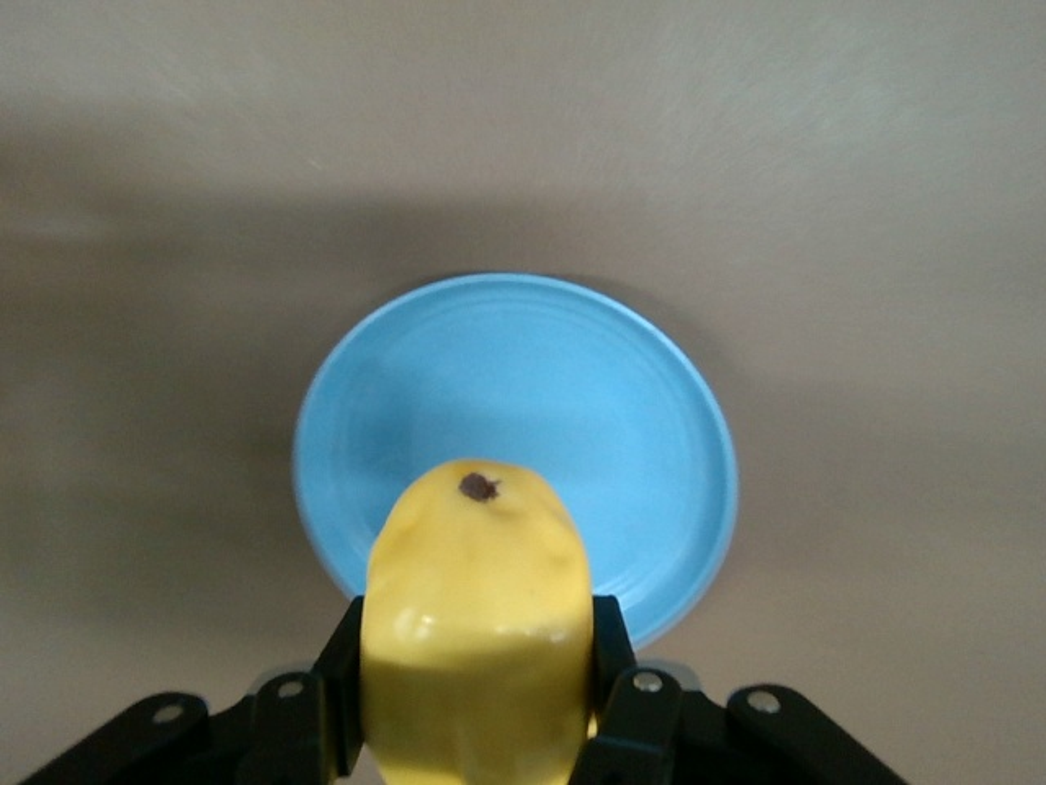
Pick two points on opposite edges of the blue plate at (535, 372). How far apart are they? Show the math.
Real span ≈ 19.4 cm
Opposite edges: (302, 410), (737, 487)
Span in the image = √((737 − 302)² + (487 − 410)²) = 442 px
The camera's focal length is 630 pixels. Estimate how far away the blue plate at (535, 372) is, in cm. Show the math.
Distance from the camera = focal length × real span / span in the image = 630 × 19.4 / 442 = 27.7 cm
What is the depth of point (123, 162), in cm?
27.9
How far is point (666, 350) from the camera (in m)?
0.26
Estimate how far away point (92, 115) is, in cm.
27.4
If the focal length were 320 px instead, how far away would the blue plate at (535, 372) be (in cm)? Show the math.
Distance from the camera = focal length × real span / span in the image = 320 × 19.4 / 442 = 14.0 cm
